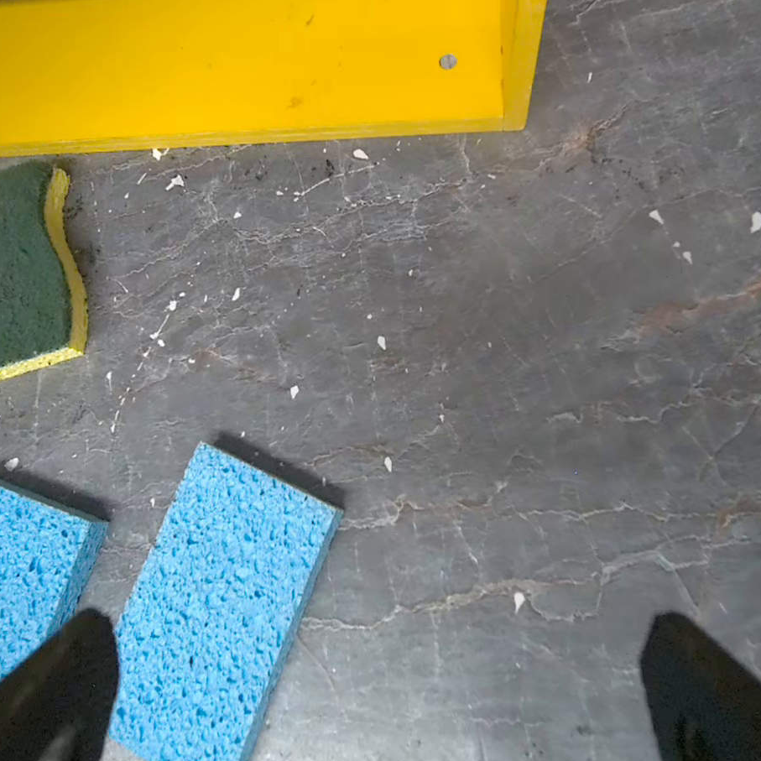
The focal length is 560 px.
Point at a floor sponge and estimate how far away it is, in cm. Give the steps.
Position in the image: (18, 304)
Edges: (2, 171), (19, 373)
Size in the image = √((19 − 2)² + (373 − 171)²) = 203 px
Real size ≈ 11.3 cm
Depth = focal length × real size / size in the image = 560 × 11.3 / 203 = 31.2 cm
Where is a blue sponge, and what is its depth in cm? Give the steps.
Position in the image: (236, 560)
Edges: (131, 594), (284, 654)
Size in the image = √((284 − 131)² + (654 − 594)²) = 164 px
Real size ≈ 7.5 cm
Depth = focal length × real size / size in the image = 560 × 7.5 / 164 = 25.6 cm
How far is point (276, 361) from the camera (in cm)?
29.5
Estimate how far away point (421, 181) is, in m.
0.31
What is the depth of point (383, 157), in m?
0.32
